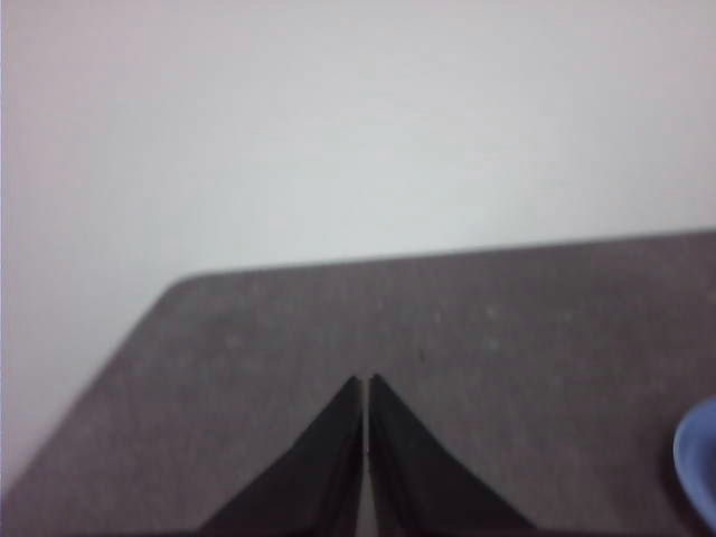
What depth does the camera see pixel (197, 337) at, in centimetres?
That's 59.4 cm.
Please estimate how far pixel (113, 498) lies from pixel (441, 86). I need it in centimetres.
57.7 cm or so.
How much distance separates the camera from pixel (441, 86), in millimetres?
Roughly 667 mm from the viewpoint.
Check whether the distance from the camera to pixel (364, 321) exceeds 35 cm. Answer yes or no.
Yes
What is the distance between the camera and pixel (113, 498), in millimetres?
Estimated at 382 mm.
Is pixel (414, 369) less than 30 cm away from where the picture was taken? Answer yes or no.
No
